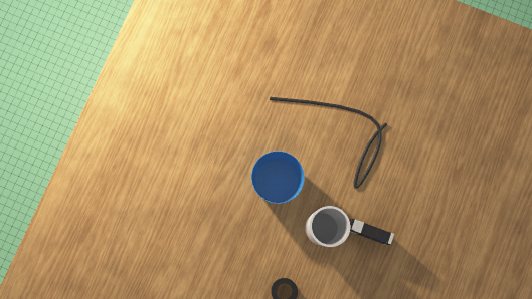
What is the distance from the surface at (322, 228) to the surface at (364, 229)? about 0.090 m
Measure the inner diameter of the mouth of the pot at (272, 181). about 0.099 m
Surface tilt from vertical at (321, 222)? about 90°
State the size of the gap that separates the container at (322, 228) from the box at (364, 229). about 0.011 m
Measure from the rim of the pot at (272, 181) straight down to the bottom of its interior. about 0.067 m
